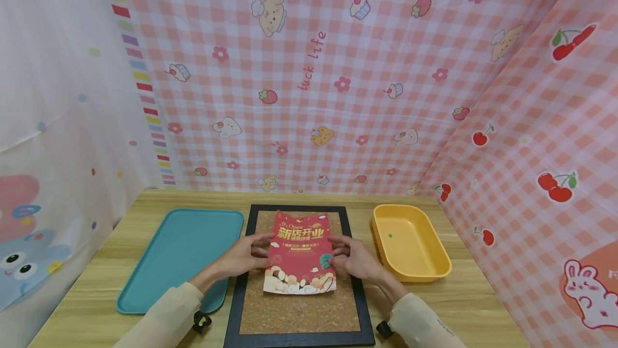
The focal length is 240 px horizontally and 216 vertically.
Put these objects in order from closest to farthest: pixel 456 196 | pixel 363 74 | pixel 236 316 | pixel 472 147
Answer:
1. pixel 236 316
2. pixel 363 74
3. pixel 472 147
4. pixel 456 196

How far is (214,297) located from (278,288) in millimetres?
145

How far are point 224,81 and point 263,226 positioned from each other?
43.5 centimetres

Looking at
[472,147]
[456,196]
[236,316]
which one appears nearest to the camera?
[236,316]

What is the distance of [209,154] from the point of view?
70.8cm

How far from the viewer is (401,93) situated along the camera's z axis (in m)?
0.61

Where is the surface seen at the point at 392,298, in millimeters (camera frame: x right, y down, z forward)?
(161, 274, 478)

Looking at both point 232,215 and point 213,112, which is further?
point 232,215

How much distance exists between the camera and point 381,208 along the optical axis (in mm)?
714

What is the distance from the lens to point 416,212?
702 mm

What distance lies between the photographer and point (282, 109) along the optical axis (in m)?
0.63

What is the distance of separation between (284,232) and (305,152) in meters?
0.27

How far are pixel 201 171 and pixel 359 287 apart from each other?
580mm

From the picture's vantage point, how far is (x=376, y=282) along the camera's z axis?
50.8cm

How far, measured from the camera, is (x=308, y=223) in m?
0.70

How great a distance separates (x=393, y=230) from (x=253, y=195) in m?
0.46

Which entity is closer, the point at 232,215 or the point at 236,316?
the point at 236,316

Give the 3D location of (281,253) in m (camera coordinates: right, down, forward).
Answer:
(-0.076, 0.225, 0.617)

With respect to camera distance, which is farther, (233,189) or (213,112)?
(233,189)

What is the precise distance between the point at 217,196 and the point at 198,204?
6.1cm

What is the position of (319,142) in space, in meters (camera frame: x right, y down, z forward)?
(0.023, -0.102, 0.708)

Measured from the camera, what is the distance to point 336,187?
83.0 cm

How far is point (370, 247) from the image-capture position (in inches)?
29.54
